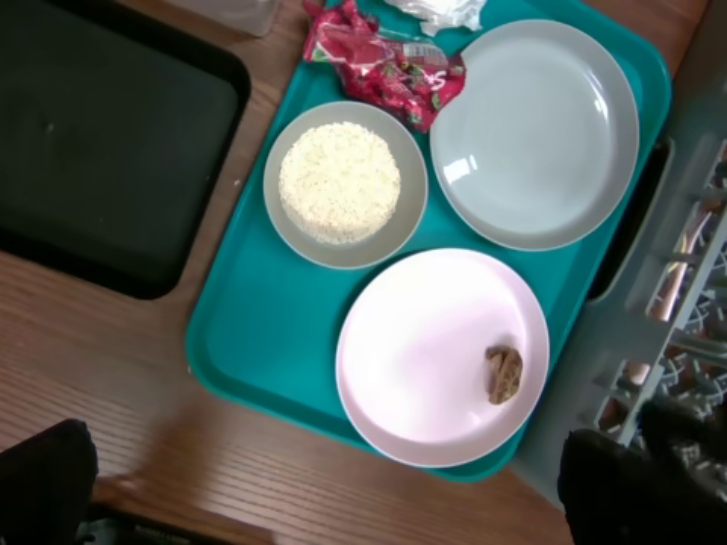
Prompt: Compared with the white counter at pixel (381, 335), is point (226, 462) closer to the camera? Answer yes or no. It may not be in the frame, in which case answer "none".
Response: none

Prompt: How far away does the black tray at pixel (24, 137) sit from the point where this was shot? It may not be in the frame, in which case answer "none".
Response: 13.6 in

Prompt: For this image, determine the depth of point (170, 288).
Response: 14.9 in

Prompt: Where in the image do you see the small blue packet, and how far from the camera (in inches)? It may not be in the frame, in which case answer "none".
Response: none

